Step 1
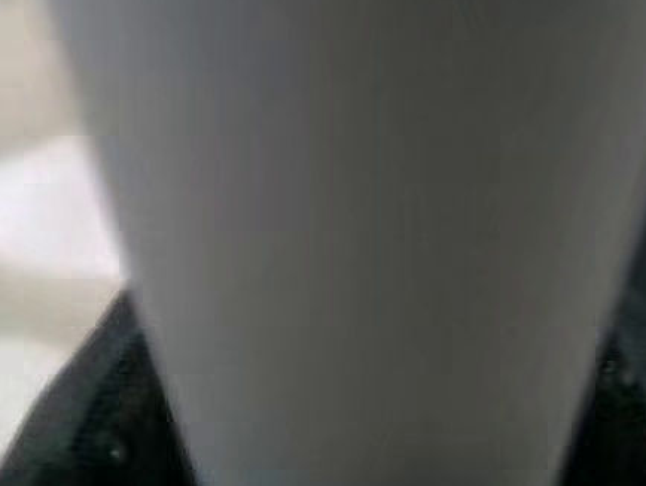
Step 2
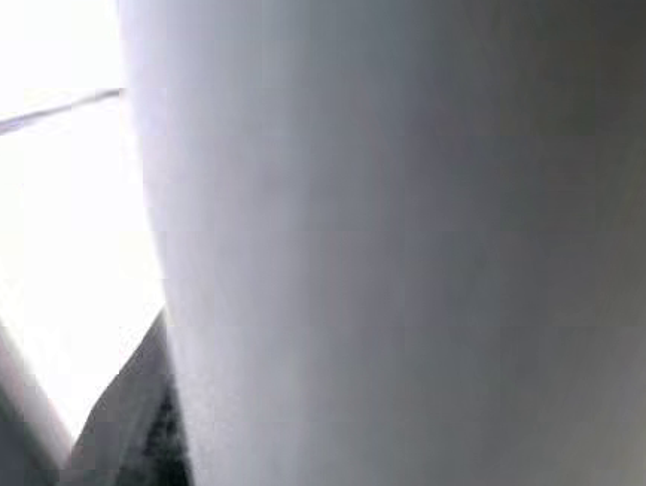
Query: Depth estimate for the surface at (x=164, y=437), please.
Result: 6.4 centimeters
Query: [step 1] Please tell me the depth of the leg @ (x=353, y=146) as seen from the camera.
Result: 4.6 centimeters
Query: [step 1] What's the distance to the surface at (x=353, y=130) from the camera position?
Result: 4.5 centimeters
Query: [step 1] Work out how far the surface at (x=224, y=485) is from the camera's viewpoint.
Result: 6.3 centimeters
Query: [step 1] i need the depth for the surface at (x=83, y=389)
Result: 6.1 centimeters
